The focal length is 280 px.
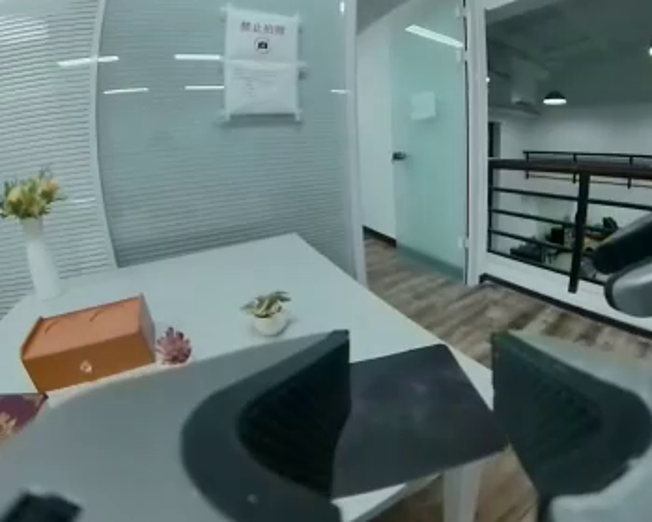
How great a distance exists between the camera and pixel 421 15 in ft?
5.278

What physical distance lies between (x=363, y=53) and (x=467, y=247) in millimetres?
2274

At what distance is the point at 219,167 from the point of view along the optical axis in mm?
1152

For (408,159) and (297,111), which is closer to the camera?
(297,111)

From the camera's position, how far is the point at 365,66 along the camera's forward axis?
247.1cm

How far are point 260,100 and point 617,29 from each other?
4.832m

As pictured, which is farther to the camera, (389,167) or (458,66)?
(389,167)

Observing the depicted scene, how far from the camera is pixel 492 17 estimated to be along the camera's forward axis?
51.88 inches

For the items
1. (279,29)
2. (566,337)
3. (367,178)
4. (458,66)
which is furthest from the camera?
(367,178)

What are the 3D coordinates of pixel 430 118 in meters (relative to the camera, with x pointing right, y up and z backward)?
(0.750, 1.078, -1.853)

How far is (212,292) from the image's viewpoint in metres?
0.757

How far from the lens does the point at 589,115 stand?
306.6 cm

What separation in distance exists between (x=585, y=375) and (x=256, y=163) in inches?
50.41

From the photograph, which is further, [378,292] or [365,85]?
[365,85]

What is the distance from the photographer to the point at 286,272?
82.7cm

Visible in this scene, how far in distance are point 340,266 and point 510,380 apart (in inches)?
55.87

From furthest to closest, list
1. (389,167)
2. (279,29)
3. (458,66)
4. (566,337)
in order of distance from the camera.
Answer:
(389,167)
(458,66)
(566,337)
(279,29)

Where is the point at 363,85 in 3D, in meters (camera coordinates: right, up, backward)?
(0.290, 1.805, -2.573)

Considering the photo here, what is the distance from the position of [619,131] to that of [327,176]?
5.293m

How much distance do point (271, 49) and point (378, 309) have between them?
3.726 feet

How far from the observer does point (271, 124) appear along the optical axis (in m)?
1.163

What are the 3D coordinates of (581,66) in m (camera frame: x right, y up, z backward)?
(4.382, 3.407, -2.802)

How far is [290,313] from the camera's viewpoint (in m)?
0.628
